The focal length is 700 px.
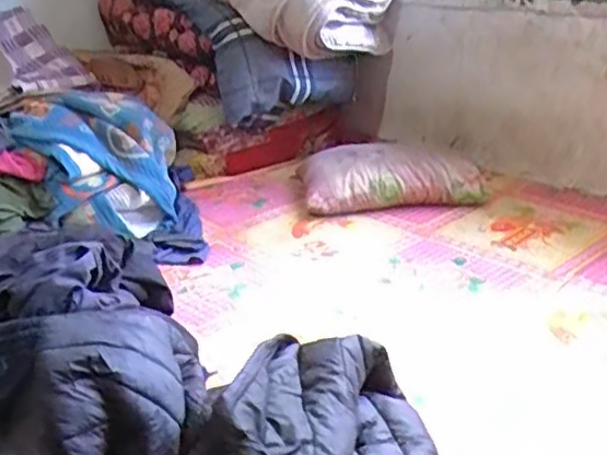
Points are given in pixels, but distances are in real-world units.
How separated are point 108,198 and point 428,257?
741 millimetres

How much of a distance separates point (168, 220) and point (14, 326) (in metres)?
0.893

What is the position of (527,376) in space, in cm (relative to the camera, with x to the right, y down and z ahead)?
(36.8, 24.5, 116.2)

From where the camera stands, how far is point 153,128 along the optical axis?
5.798 feet

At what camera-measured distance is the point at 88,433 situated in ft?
2.102

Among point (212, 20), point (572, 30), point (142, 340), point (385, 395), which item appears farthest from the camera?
point (212, 20)

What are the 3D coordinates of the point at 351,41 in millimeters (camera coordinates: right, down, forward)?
(137, -531, 1998)

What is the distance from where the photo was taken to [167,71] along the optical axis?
2016mm

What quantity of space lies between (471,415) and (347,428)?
336 mm

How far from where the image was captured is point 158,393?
0.687 meters

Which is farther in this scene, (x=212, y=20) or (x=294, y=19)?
(x=212, y=20)

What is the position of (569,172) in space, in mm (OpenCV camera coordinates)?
(744, -155, 1987)

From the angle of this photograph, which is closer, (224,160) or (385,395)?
(385,395)

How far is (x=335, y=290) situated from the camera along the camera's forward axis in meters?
1.424

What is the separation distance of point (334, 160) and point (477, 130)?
52.9 centimetres

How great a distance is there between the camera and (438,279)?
145.7cm

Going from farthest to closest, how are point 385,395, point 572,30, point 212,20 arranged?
point 212,20, point 572,30, point 385,395

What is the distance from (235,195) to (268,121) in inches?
9.93

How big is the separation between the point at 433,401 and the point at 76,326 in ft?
1.843

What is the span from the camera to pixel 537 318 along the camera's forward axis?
4.316ft

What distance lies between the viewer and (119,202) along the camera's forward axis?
162.8 centimetres

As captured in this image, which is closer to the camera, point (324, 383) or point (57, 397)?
point (57, 397)

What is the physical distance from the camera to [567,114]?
6.270 feet
